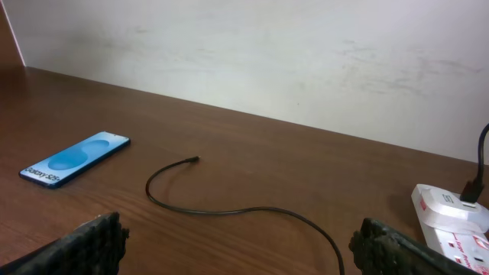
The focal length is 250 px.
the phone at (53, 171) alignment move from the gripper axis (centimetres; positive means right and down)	-29.6, 13.8
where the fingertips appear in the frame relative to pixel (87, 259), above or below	above
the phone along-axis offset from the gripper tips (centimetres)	25.2
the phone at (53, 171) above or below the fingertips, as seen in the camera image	above
